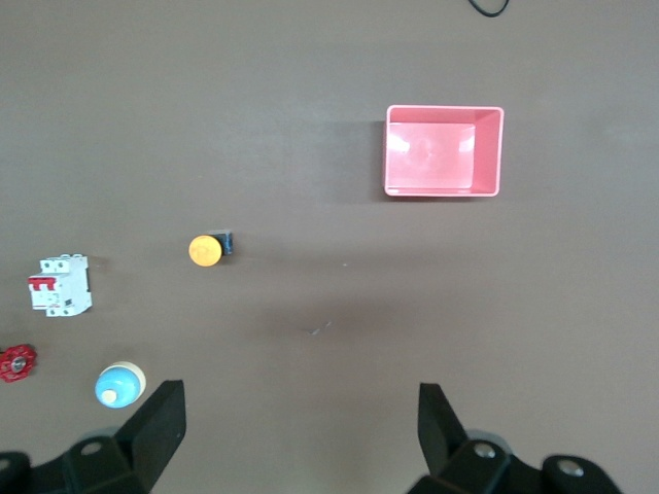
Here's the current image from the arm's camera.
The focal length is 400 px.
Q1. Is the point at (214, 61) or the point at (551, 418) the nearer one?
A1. point at (214, 61)

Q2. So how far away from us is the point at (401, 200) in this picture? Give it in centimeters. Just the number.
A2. 56.8

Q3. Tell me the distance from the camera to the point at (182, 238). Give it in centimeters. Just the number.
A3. 56.4

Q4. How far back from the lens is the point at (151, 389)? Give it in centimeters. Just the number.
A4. 59.6

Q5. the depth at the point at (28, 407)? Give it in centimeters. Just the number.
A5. 59.3

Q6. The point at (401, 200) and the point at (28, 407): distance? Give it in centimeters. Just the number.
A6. 63.4

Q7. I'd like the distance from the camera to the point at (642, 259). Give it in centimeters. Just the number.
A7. 59.4

